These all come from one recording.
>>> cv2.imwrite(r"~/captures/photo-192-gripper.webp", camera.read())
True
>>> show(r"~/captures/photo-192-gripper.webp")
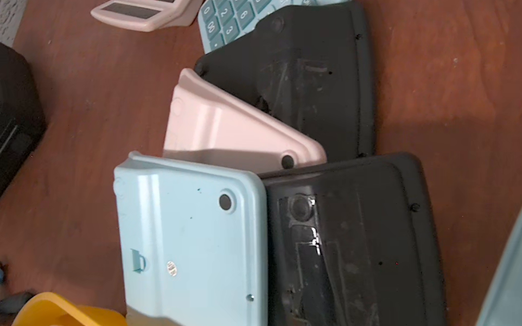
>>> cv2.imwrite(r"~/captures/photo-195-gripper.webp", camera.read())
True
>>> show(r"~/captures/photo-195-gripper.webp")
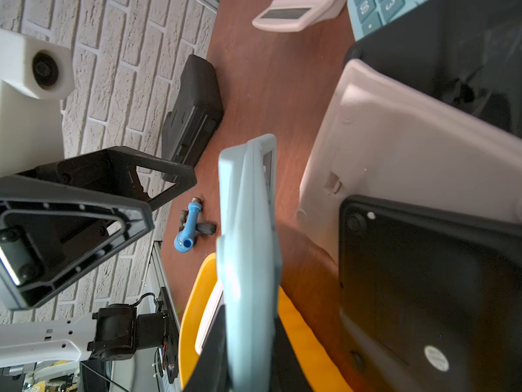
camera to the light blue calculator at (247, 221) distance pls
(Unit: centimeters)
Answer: 6.6 cm
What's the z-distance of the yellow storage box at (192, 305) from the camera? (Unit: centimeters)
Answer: 26.3 cm
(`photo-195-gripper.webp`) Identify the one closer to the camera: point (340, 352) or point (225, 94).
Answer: point (340, 352)
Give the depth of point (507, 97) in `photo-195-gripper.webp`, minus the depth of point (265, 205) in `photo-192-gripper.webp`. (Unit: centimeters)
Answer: -8.0 cm
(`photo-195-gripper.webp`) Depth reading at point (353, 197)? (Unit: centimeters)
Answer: 13.0 cm
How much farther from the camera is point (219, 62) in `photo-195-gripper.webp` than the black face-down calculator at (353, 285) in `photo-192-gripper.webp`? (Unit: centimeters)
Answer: 32.9 cm
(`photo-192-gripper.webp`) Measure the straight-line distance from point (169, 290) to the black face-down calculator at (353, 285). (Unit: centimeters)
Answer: 11.6 cm
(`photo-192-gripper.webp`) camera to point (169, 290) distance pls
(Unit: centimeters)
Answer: 21.8 cm
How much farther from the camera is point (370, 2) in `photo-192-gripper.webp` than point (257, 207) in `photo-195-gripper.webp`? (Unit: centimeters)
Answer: 19.9 cm
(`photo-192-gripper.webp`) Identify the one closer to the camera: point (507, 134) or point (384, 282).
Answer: point (384, 282)
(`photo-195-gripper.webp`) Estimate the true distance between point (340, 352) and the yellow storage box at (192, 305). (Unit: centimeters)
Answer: 16.7 cm
